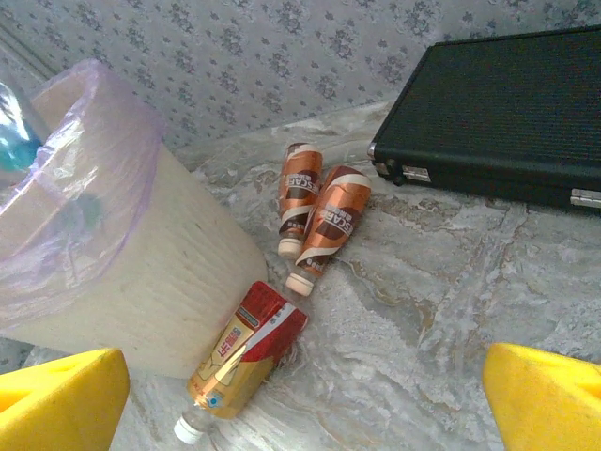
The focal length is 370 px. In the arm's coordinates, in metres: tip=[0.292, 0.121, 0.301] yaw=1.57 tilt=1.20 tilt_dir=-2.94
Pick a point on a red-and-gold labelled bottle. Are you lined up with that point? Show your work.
Red-and-gold labelled bottle: pixel (246, 352)
Spot straight below the gripper: below the picture
Offset right in the picture ≈ -0.184 m
Offset up in the picture ≈ 0.115 m
Picture right, in the arm's axes = (cos(yaw), sin(yaw)) = (cos(1.57), sin(1.57)) = (0.001, 1.000)
Picture up, in the arm's axes = (-sin(yaw), cos(yaw)) = (-1.000, 0.001)
Move = offset right × picture right + offset up × picture up = -0.184 × (0.001, 1.000) + 0.115 × (-1.000, 0.001) = (-0.115, -0.184) m
New position = tip + move = (0.292, 0.121) + (-0.115, -0.184) = (0.177, -0.063) m
Length of the move = √((-0.115)² + (-0.184)²) = 0.217 m
Lined up (within 0.02 m)? 0.217 ≥ 0.02, so no
